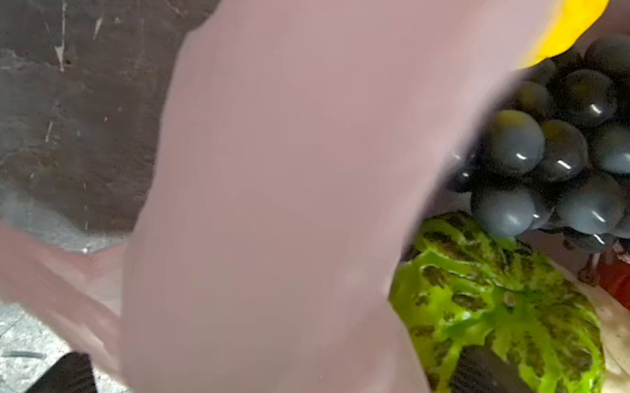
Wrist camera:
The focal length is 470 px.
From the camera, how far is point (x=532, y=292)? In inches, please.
6

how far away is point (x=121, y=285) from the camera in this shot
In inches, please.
6

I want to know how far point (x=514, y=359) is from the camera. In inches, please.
6

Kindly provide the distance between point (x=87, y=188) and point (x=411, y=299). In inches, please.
4

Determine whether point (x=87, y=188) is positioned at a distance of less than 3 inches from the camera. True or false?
False.

